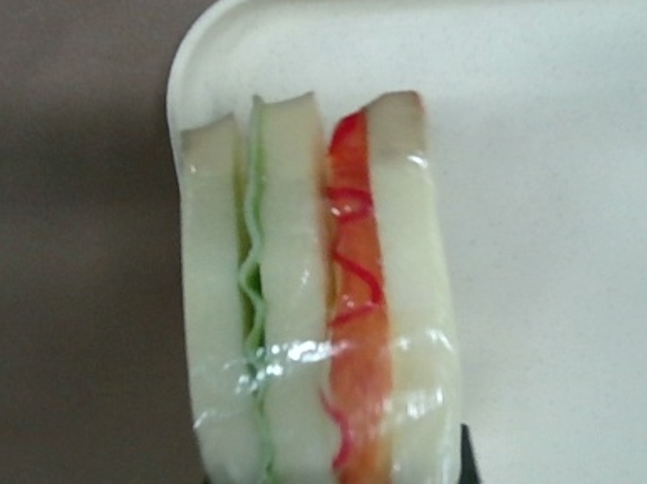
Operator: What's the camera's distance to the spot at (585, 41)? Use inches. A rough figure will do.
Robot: The camera is 7 in from the spot at (585, 41).
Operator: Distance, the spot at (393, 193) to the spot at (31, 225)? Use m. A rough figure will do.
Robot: Looks like 0.12 m.
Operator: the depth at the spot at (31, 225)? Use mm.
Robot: 197 mm.
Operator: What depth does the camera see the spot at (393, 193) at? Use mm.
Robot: Somewhere near 122 mm.
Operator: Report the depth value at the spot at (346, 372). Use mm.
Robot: About 114 mm.
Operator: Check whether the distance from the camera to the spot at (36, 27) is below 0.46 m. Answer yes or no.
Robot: yes
